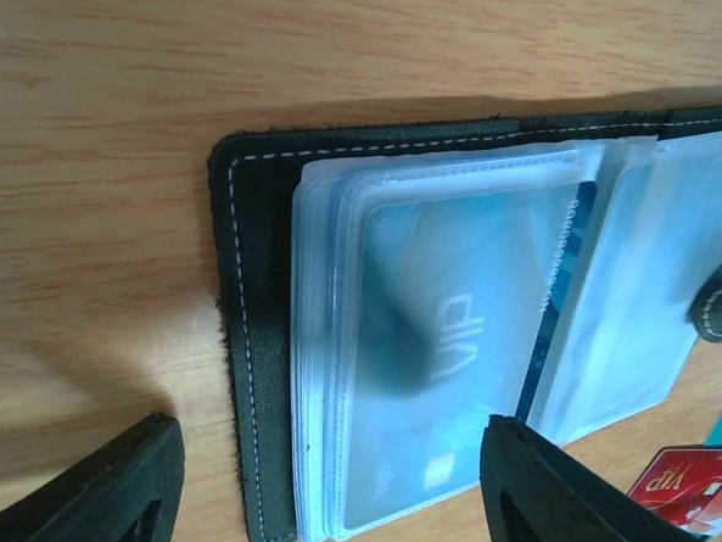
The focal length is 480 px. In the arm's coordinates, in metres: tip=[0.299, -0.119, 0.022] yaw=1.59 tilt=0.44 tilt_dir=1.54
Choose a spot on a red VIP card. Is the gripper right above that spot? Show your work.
Red VIP card: pixel (679, 486)
Where the gripper would land: (322, 426)
Gap right in the picture ≈ 0.192 m
Gap up in the picture ≈ -0.125 m
Picture right, in the arm's axes = (cos(yaw), sin(yaw)) = (cos(1.59), sin(1.59)) = (-0.019, 1.000)
Picture up, in the arm's axes = (-sin(yaw), cos(yaw)) = (-1.000, -0.019)
Move = gap right × picture right + gap up × picture up = 0.192 × (-0.019, 1.000) + (-0.125) × (-1.000, -0.019) = (0.121, 0.194) m
Goal = tip + move = (0.299, -0.119) + (0.121, 0.194) = (0.420, 0.075) m
Length of the move = √(0.121² + 0.194²) = 0.229 m
Lined up (within 0.02 m)? 0.229 ≥ 0.02, so no
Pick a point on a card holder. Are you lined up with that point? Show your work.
Card holder: pixel (255, 169)
Where the gripper would land: (322, 426)
Gap right in the picture ≈ -0.009 m
Gap up in the picture ≈ 0.054 m
Picture right, in the arm's axes = (cos(yaw), sin(yaw)) = (cos(1.59), sin(1.59)) = (-0.019, 1.000)
Picture up, in the arm's axes = (-sin(yaw), cos(yaw)) = (-1.000, -0.019)
Move = gap right × picture right + gap up × picture up = -0.009 × (-0.019, 1.000) + 0.054 × (-1.000, -0.019) = (-0.054, -0.010) m
Goal = tip + move = (0.299, -0.119) + (-0.054, -0.010) = (0.245, -0.129) m
Length of the move = √((-0.054)² + (-0.010)²) = 0.055 m
Lined up (within 0.02 m)? 0.055 ≥ 0.02, so no
